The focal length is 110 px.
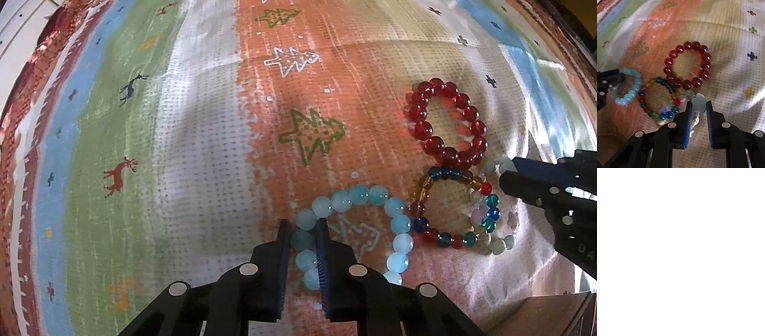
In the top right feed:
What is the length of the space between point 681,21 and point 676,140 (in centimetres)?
19.5

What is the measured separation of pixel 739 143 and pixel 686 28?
183mm

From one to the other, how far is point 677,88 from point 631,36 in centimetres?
16.4

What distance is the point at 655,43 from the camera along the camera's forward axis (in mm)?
180

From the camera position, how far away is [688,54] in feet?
0.510

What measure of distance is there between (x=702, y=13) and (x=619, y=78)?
195 millimetres

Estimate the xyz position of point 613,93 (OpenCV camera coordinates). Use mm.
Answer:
(-126, 18, 168)

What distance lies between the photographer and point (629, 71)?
0.171m

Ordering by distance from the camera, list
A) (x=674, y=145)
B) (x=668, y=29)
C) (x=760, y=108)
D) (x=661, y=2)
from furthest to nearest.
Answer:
(x=661, y=2) > (x=668, y=29) > (x=760, y=108) > (x=674, y=145)

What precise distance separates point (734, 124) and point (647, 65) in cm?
15.2

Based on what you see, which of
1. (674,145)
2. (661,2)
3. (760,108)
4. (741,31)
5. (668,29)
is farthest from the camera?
(661,2)

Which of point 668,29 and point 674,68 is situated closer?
point 674,68

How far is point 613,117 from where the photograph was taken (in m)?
0.156

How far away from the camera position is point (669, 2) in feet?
0.711

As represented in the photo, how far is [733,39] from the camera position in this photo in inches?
5.59

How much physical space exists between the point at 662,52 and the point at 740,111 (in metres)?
0.145

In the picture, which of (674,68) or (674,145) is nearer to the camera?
(674,145)

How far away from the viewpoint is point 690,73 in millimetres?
146

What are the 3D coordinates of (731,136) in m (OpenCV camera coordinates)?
(0.032, 0.035, 0.060)

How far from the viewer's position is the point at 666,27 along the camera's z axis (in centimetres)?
18.6

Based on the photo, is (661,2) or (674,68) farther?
(661,2)

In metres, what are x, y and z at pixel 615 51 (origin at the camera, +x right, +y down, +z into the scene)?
(-0.151, -0.068, 0.201)

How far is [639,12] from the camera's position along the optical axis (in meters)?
0.233
